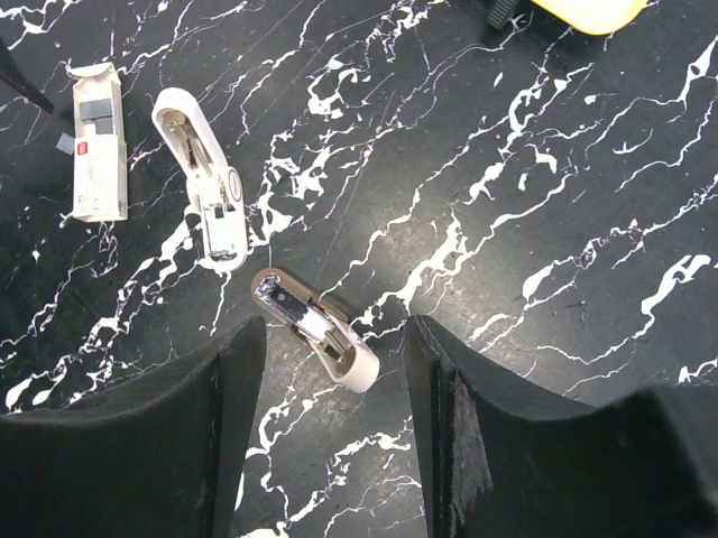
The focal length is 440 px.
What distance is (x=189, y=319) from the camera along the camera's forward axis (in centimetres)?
29.8

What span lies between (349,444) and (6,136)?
1.071 feet

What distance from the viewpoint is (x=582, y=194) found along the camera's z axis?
0.914 ft

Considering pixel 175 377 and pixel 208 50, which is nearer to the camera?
pixel 175 377

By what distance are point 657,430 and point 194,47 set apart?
1.136 feet

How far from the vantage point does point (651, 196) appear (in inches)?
10.82

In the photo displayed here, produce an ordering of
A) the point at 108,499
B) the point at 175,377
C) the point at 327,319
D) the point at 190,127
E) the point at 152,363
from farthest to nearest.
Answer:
1. the point at 152,363
2. the point at 327,319
3. the point at 190,127
4. the point at 175,377
5. the point at 108,499

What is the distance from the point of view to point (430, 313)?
28.4cm

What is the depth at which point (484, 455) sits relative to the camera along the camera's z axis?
7.2 centimetres

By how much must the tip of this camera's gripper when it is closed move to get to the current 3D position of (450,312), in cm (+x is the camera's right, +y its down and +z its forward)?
(6.6, 0.8, 13.4)

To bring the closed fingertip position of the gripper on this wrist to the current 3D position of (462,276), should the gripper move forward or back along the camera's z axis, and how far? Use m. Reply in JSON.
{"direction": "forward", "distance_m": 0.134}

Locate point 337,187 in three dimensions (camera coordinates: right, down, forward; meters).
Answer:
(-0.015, -0.056, 0.292)

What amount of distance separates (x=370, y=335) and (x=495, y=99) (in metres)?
0.174

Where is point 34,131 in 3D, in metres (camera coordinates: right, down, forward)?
(-0.233, -0.101, 0.313)

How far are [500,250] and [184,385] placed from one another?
0.774 feet

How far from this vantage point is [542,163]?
28.1 cm

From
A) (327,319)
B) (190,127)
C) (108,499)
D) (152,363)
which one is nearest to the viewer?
(108,499)

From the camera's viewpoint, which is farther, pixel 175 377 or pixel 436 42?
pixel 436 42

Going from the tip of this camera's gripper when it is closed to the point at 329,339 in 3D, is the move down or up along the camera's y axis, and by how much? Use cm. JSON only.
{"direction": "down", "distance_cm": 2.2}

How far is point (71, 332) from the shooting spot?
306 mm

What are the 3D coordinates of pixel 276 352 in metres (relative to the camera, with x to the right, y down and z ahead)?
(-0.055, 0.053, 0.292)

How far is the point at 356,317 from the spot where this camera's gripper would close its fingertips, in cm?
14.0

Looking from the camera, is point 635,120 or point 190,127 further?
point 635,120

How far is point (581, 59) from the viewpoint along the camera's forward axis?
28.1 centimetres

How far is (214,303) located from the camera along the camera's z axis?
297mm

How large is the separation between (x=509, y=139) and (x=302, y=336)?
0.603ft

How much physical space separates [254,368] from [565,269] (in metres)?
0.218
